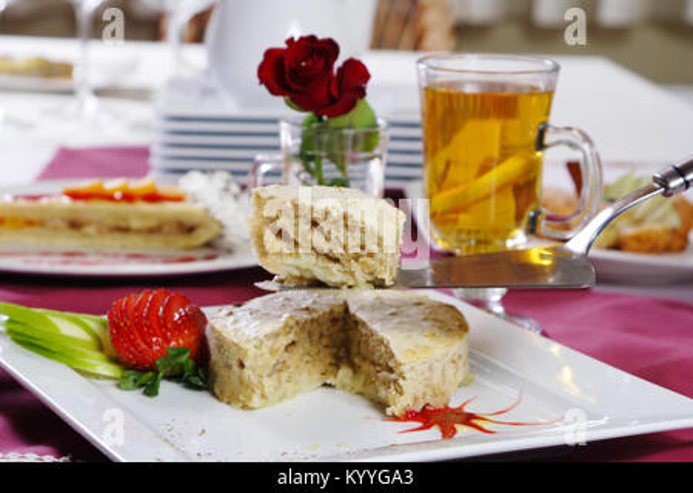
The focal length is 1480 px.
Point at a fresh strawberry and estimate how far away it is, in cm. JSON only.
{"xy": [154, 327], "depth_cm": 62.3}
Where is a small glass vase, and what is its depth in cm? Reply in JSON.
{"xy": [327, 157], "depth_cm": 72.1}
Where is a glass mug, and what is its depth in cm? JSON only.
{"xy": [495, 151], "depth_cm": 71.5}
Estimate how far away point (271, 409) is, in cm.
61.3
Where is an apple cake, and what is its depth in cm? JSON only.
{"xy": [338, 348], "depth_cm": 64.7}
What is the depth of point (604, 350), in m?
0.676
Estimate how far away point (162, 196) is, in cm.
83.3
